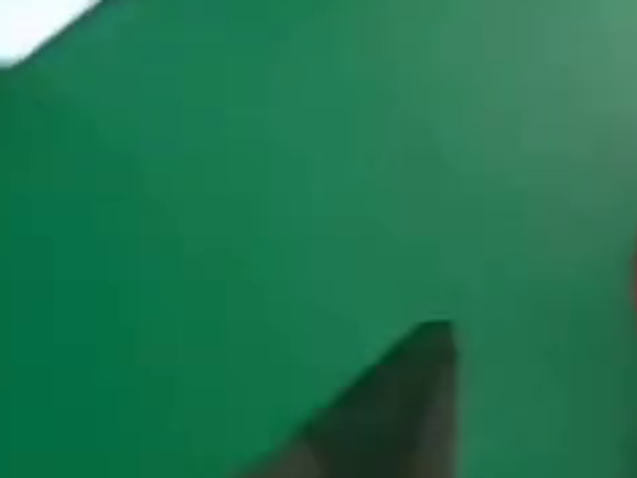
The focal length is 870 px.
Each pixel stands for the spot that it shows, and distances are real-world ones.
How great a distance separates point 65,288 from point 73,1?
3.73 inches

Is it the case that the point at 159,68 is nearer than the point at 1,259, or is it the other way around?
the point at 159,68

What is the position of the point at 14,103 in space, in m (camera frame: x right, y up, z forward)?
(-0.101, 0.047, 0.322)

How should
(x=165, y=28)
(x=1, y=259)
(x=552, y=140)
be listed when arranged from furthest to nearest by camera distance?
1. (x=1, y=259)
2. (x=165, y=28)
3. (x=552, y=140)

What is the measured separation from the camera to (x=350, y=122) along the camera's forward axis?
27.3cm

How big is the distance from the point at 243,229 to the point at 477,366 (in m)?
0.087

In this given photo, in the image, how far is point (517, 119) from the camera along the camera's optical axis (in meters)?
0.252

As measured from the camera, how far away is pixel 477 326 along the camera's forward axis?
0.846ft

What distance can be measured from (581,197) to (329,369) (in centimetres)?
9.5

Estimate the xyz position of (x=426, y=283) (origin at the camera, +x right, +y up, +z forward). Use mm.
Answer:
(33, -13, 264)

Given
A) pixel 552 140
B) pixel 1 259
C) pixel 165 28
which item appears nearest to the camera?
pixel 552 140

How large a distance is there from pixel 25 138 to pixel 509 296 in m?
0.176

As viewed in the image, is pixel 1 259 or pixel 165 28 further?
pixel 1 259

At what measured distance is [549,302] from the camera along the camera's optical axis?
0.817ft

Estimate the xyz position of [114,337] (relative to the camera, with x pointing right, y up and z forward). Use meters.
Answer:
(-0.065, -0.032, 0.307)

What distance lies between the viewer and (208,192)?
0.293 m

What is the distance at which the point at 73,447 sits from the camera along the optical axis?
31.3 cm

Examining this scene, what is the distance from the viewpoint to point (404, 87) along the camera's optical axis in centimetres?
26.6

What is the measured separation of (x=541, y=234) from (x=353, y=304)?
2.46 inches

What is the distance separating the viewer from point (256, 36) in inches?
11.26

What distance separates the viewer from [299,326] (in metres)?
0.281

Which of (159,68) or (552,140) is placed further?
(159,68)

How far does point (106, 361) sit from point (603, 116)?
0.180m
